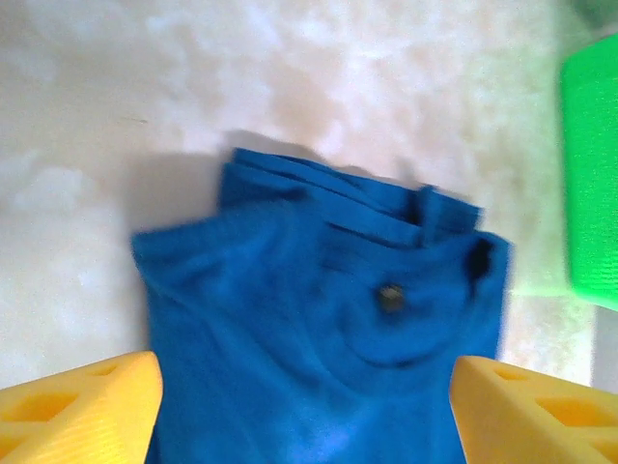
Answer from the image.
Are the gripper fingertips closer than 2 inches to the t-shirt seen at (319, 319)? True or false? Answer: false
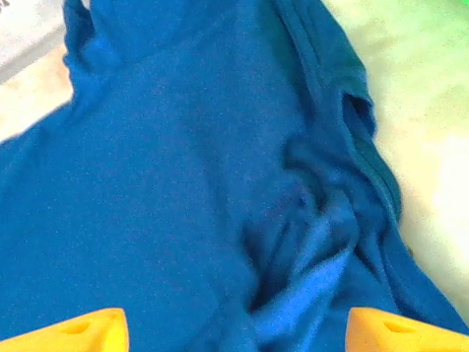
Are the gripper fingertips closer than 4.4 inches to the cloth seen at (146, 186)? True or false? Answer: false
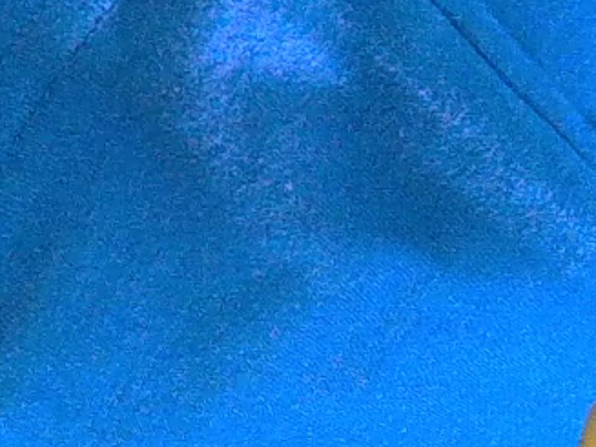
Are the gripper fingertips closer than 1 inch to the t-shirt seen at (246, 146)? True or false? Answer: false
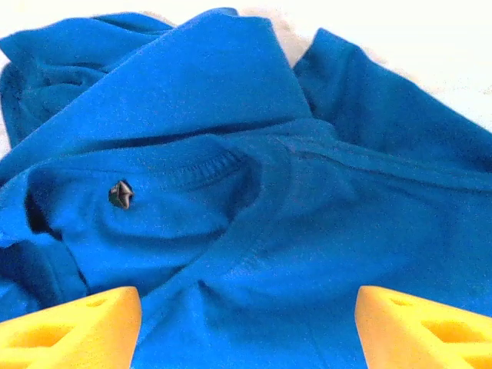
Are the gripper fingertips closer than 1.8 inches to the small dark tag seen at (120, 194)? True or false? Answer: false
